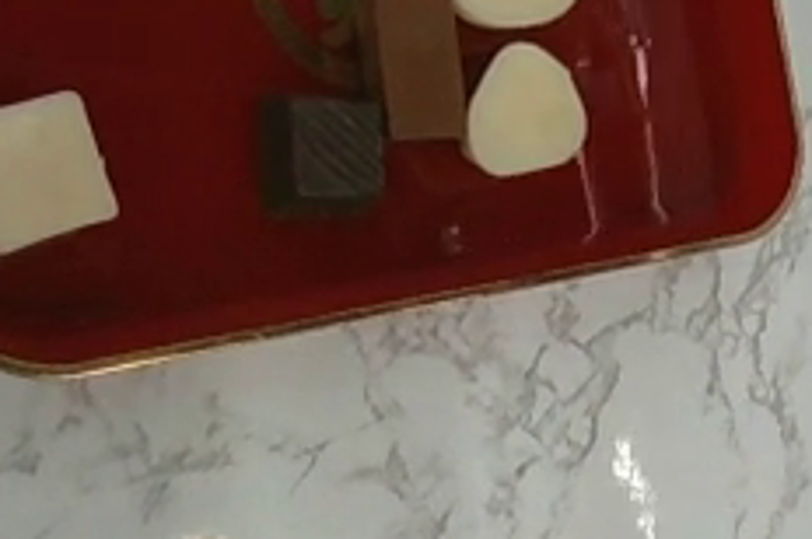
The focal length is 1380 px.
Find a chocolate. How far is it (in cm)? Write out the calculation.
Location: (323, 152)
Endpoints: (260, 157), (383, 157)
Size in pixels = 383 - 260 = 123 px
Real size ≈ 2.8 cm
Depth = focal length * real size / size in pixels = 1380 * 2.8 / 123 = 31.4 cm
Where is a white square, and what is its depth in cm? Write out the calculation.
Location: (26, 159)
Endpoints: (11, 107), (54, 236)
Size in pixels = sqrt((54 - 11)^2 + (236 - 107)^2) = 136 px
Real size ≈ 2.7 cm
Depth = focal length * real size / size in pixels = 1380 * 2.7 / 136 = 27.4 cm
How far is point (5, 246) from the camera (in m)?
0.273
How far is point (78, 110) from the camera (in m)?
0.280
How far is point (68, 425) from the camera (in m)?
0.299
